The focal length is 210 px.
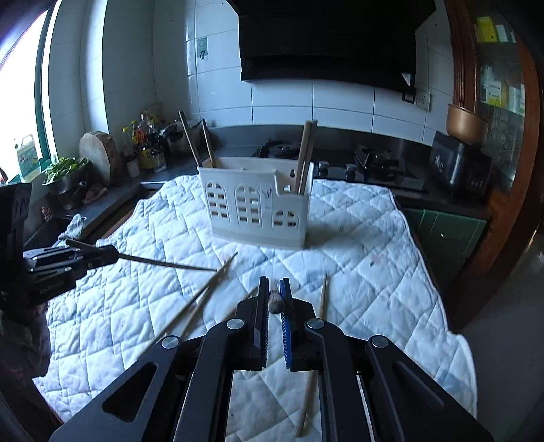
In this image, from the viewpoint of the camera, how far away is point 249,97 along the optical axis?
3.194ft

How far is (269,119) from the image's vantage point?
3.386 feet

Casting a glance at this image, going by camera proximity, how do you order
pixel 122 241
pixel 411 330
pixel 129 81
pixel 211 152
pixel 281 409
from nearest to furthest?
pixel 281 409, pixel 411 330, pixel 211 152, pixel 122 241, pixel 129 81

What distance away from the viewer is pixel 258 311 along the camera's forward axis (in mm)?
95

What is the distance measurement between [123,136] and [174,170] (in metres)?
0.43

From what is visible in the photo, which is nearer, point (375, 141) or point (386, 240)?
point (386, 240)

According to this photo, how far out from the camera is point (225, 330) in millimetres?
76

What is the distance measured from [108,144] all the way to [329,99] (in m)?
1.08

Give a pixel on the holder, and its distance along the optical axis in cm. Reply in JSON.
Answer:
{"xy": [258, 211], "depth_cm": 34.7}

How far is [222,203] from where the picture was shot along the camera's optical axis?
1.181 ft

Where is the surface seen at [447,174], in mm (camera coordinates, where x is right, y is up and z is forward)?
(734, 236, 617)

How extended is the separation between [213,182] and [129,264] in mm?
239

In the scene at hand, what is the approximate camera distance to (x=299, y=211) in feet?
1.09

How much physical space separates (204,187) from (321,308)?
27.6cm

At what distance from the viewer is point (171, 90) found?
981 mm

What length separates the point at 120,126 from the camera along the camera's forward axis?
2.646 ft

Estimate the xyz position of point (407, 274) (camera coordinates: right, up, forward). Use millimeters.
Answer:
(240, -75, 308)

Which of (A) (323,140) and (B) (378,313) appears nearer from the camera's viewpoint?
(B) (378,313)
